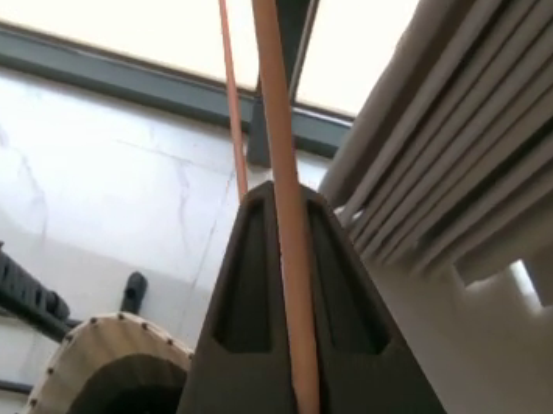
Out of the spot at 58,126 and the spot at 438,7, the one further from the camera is the spot at 58,126.
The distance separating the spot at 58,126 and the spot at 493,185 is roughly thirty-four inches.
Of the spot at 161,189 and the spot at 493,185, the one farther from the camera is the spot at 161,189.
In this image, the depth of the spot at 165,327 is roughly thirty-nine inches.
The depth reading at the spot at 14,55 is forty-four inches.
